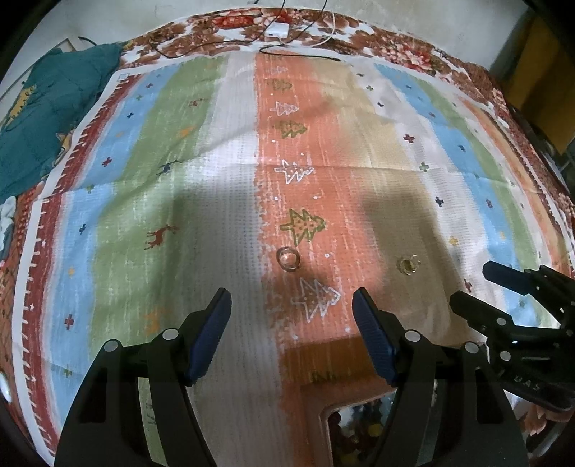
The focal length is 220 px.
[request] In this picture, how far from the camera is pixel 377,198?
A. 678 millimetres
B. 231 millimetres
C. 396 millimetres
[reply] B
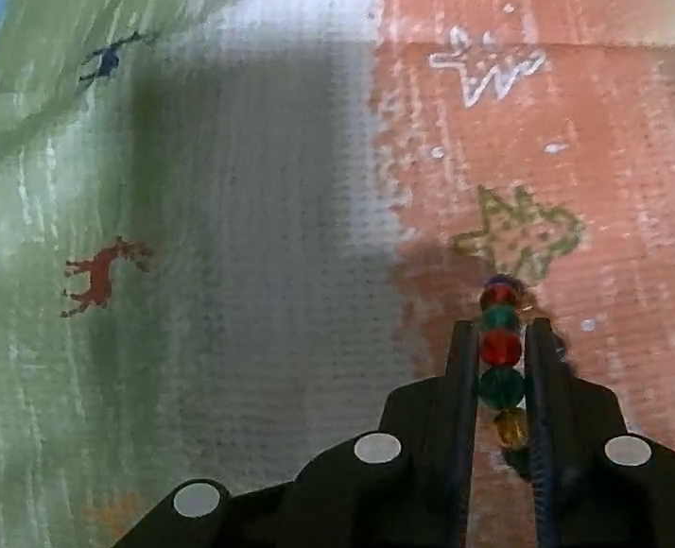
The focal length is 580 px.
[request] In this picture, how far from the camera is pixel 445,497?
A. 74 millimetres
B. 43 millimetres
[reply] A
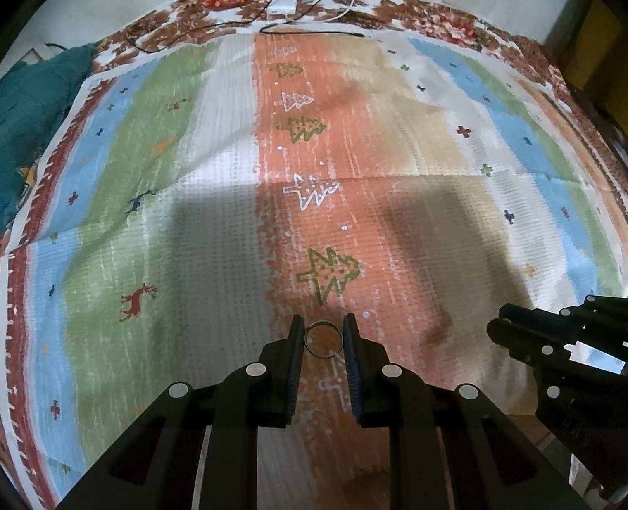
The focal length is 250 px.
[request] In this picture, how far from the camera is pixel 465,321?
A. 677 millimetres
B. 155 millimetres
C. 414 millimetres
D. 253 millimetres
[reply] B
